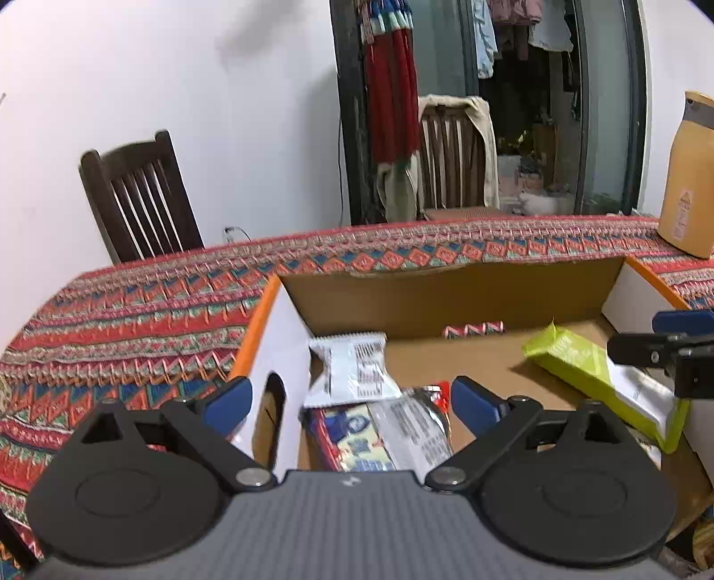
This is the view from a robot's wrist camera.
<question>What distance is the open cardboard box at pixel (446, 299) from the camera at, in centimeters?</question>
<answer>About 25.9 cm from the camera.</answer>
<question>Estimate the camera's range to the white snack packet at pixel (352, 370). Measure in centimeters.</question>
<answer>Close to 22.7 cm.</answer>
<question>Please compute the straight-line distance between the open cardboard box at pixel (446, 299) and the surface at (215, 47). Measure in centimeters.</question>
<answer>172.3 cm or so.</answer>
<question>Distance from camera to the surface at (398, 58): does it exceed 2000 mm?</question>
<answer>Nope</answer>
